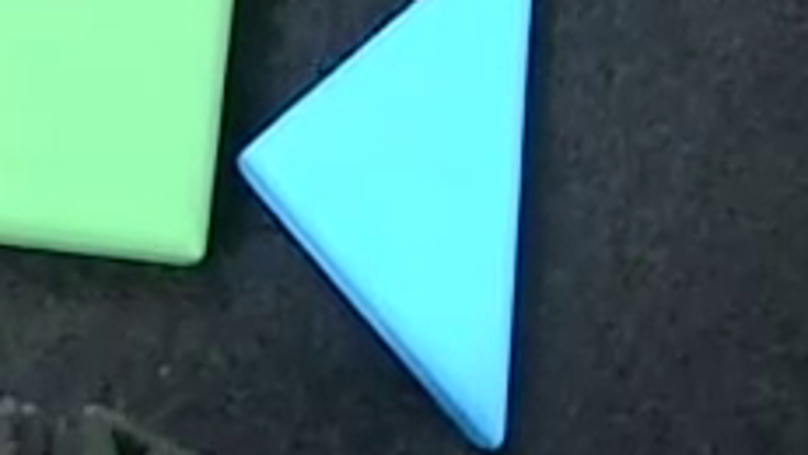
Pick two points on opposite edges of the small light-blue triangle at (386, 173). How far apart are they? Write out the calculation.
Physical span ≈ 2.6 cm
Edges: (239, 164), (518, 181)
Apparent span = √((518 - 239)² + (181 - 164)²) = 280 px
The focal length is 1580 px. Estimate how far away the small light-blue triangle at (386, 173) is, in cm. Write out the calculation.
Distance from the camera = focal length × physical span / apparent span = 1580 × 2.6 / 280 = 14.7 cm
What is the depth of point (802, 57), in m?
0.156
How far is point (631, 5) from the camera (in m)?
0.155
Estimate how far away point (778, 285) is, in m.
0.155
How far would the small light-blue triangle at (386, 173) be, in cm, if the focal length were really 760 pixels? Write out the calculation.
Distance from the camera = focal length × physical span / apparent span = 760 × 2.6 / 280 = 7.1 cm
